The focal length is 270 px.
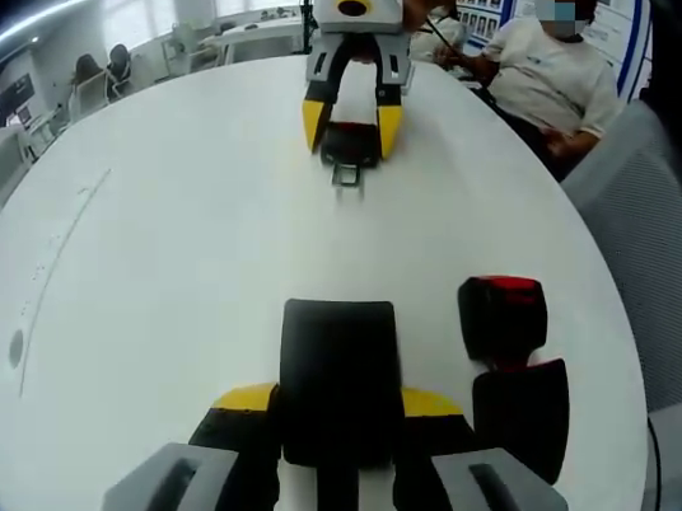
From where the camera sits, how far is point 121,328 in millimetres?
130

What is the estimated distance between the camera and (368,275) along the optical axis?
16.4 centimetres

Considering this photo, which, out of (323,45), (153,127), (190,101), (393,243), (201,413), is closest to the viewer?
(201,413)

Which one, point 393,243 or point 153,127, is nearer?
point 393,243

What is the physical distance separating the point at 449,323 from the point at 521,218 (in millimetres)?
137

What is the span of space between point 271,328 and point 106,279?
14.5 centimetres

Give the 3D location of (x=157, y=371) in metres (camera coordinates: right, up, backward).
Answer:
(-0.105, -0.066, -0.118)

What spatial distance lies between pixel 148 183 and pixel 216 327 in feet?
0.607

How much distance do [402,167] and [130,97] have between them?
725 millimetres

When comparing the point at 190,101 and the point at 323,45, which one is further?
the point at 190,101

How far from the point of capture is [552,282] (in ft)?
0.544

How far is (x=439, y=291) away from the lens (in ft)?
0.521

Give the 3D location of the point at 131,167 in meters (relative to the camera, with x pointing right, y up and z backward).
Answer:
(-0.246, 0.108, -0.237)

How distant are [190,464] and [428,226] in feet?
0.630

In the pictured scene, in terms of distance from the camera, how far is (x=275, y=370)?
12.7cm

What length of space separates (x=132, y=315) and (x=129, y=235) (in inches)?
3.16

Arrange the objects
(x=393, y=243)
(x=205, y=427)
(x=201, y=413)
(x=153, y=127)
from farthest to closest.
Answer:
1. (x=153, y=127)
2. (x=393, y=243)
3. (x=201, y=413)
4. (x=205, y=427)

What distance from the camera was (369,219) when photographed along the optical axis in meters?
0.191

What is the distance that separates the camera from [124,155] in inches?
10.07

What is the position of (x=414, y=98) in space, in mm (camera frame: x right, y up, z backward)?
(111, 236, -347)

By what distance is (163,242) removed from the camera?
0.173 meters

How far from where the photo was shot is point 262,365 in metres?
0.128

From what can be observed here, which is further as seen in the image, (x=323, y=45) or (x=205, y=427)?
(x=323, y=45)
